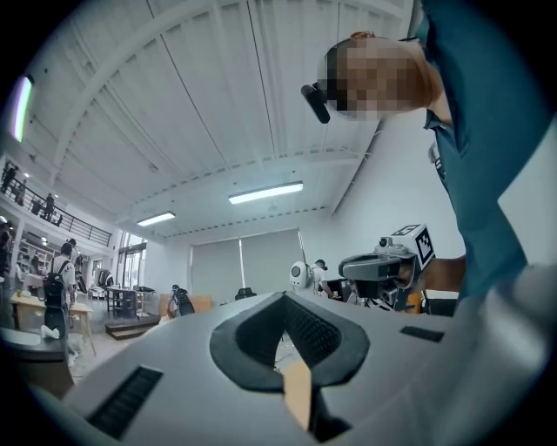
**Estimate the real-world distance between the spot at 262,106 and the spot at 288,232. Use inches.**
I'd say 116.0in.

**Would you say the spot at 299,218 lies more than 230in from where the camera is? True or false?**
False.

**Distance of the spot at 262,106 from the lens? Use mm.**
1088mm, roughly.

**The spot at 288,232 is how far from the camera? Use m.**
It's about 3.632m away.

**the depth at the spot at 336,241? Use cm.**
335.0cm, roughly.

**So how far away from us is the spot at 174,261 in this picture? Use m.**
I'd say 3.482m.

